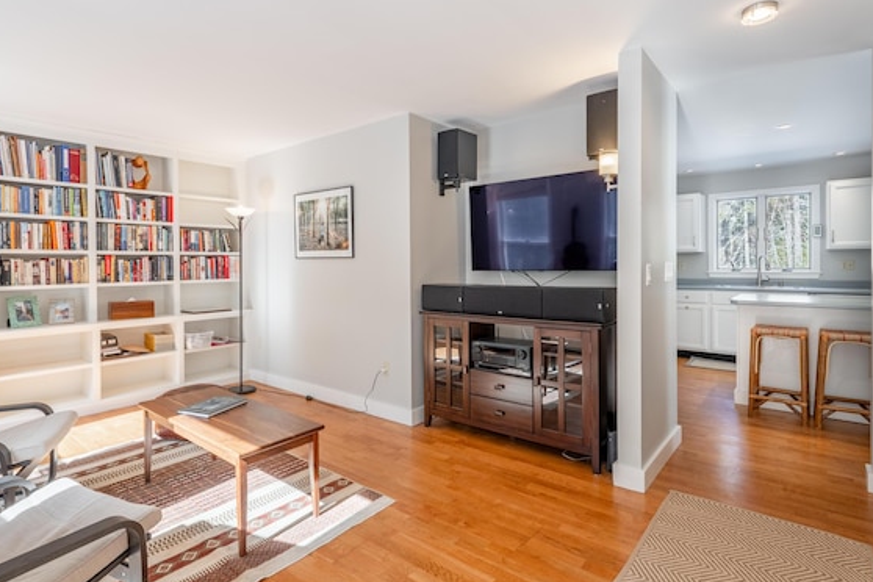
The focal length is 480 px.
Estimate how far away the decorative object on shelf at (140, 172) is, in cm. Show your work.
Edges: (140, 155), (140, 189)
Real size ≈ 31.7 cm
Apparent size = 189 - 155 = 34 px
Depth = focal length * real size / apparent size = 480 * 31.7 / 34 = 447.5 cm
